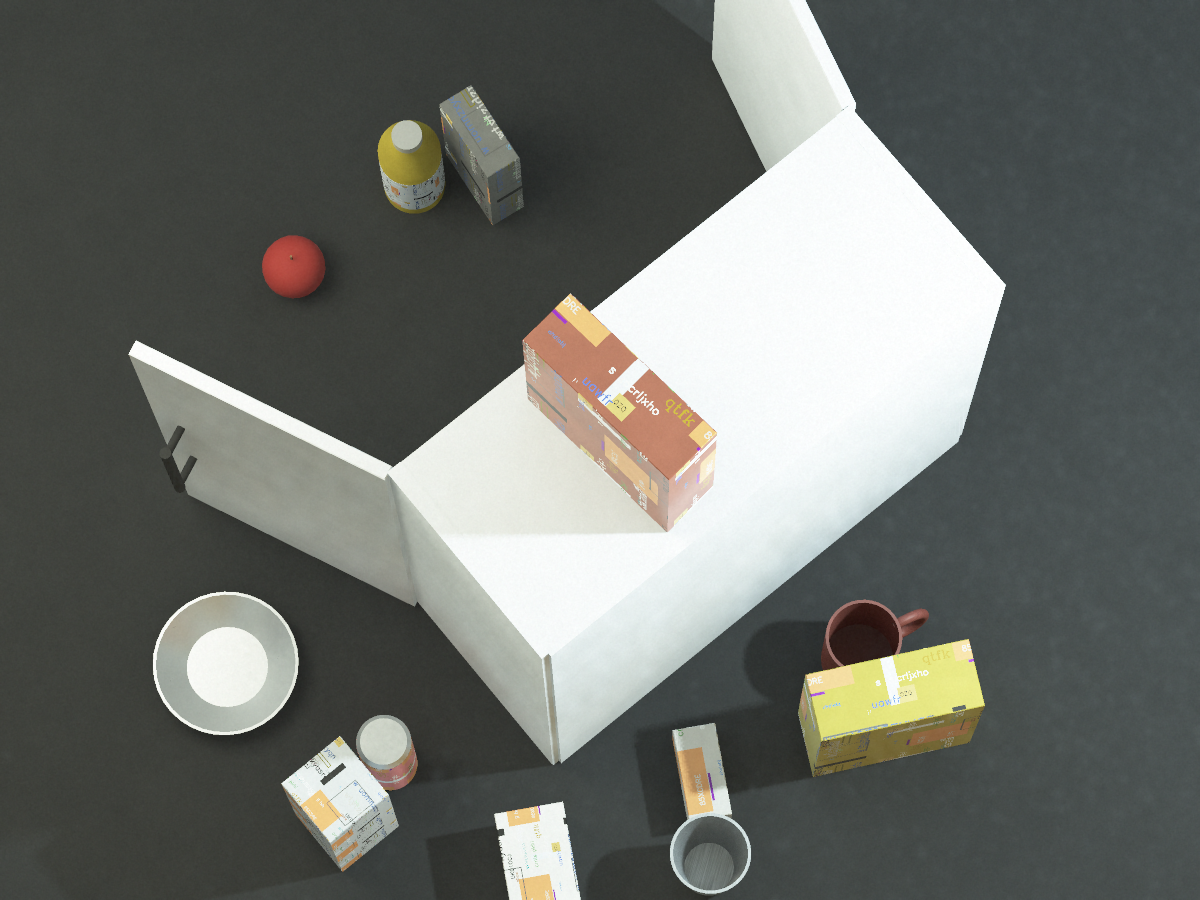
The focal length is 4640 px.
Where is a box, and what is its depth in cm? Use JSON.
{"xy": [341, 803], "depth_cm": 435.9}
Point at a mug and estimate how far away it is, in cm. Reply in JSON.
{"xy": [866, 633], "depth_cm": 458.8}
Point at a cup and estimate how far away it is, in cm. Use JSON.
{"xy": [710, 853], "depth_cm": 453.9}
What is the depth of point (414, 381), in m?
4.654
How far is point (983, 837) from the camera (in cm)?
454.4
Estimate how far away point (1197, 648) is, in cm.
458.6
